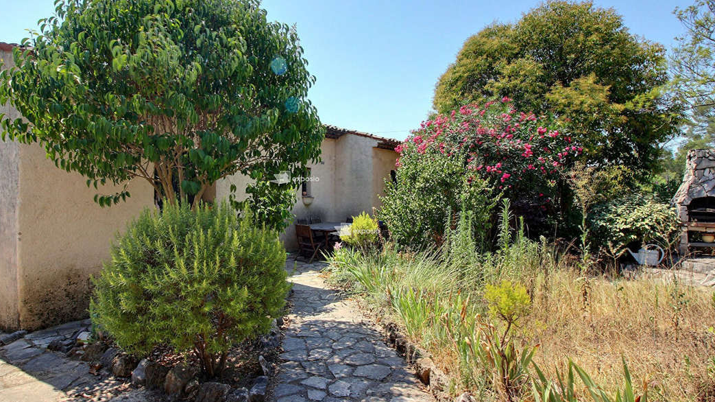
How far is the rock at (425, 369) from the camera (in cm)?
321.2
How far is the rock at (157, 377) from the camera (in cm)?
313.1
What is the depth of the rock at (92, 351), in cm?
377.0
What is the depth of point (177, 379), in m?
2.982
